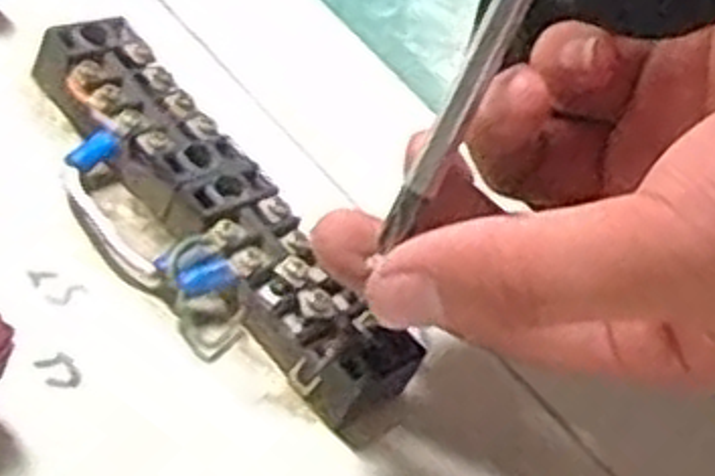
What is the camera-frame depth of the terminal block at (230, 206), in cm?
28.0
